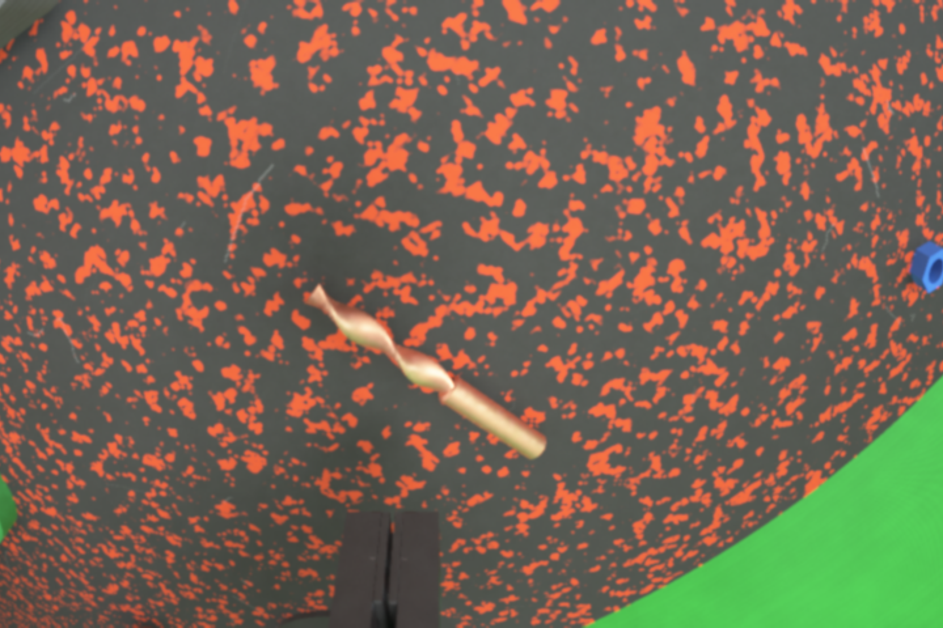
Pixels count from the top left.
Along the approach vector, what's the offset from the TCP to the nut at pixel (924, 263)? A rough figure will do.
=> 6 centimetres
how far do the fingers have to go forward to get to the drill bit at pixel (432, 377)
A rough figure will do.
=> 6 centimetres
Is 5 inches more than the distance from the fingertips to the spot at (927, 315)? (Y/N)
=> N
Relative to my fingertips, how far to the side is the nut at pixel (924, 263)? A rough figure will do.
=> 19 centimetres to the right
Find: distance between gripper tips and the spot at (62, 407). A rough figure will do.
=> 16 centimetres
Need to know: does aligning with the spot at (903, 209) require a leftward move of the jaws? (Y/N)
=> N
